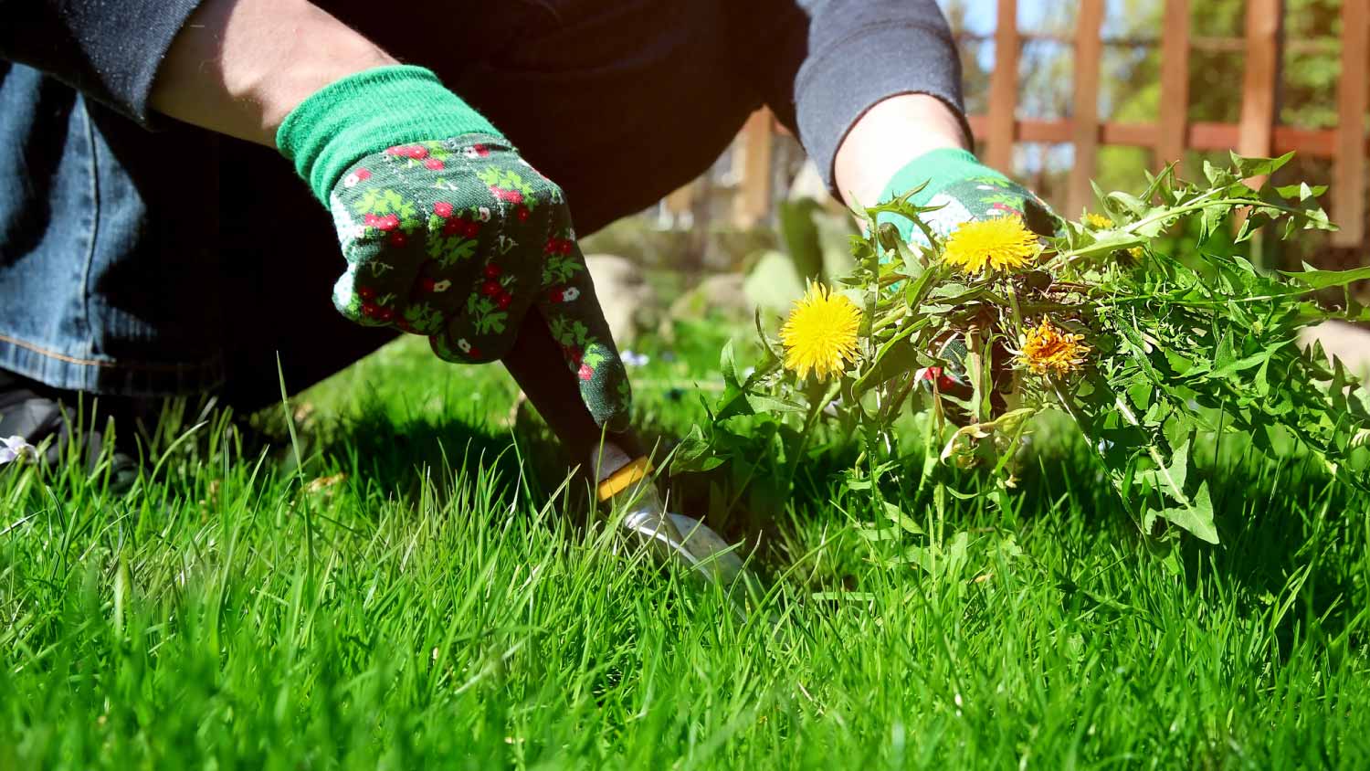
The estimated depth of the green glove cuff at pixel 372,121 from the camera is eighty centimetres.
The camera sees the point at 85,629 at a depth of seventy-one centimetres.
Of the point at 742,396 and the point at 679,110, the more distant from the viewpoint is the point at 679,110.
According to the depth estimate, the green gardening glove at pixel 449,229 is seventy-eight centimetres from the camera.
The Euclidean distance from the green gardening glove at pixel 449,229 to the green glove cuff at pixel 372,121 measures seven centimetres.
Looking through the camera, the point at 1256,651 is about seventy-eight centimetres away.
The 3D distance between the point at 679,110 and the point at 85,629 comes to fifty-four centimetres.
